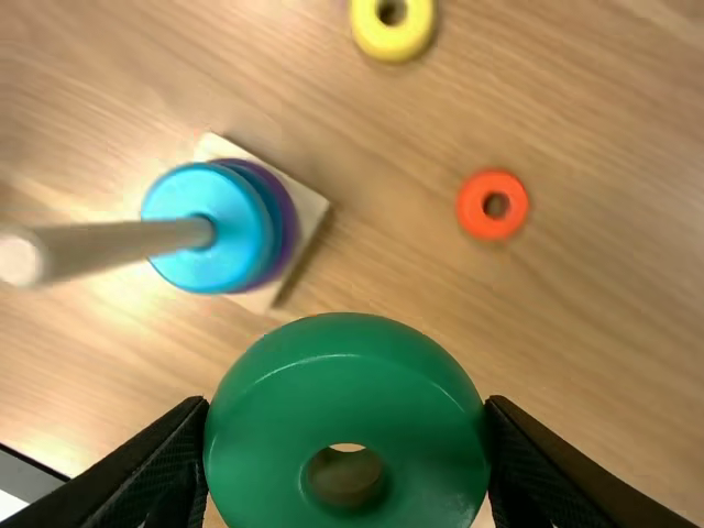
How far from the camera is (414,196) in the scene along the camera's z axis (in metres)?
0.273

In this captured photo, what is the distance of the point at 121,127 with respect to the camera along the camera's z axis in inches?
10.65

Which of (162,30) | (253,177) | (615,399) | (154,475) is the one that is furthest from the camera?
(615,399)

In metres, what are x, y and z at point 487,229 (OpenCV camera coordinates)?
(0.085, -0.022, 0.255)

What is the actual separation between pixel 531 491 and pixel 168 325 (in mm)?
264

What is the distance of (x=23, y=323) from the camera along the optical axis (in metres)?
0.291

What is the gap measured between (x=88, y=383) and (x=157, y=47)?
0.754 ft

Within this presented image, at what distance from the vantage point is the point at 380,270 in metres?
0.280

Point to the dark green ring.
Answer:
[340, 384]

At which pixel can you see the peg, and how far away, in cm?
(121, 253), 12.5 cm

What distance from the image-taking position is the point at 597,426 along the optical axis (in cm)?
29.4

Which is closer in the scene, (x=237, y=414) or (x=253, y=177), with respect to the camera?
(x=237, y=414)

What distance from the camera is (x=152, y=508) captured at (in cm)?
7.2

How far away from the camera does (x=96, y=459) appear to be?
1.002ft

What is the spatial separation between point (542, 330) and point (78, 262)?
10.65 inches

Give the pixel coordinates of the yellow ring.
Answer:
(392, 45)

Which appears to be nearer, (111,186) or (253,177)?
(253,177)

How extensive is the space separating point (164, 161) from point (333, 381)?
0.243 meters

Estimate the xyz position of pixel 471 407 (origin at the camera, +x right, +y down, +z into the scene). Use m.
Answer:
(0.024, 0.027, 0.082)

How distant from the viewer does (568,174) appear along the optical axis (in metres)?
0.268
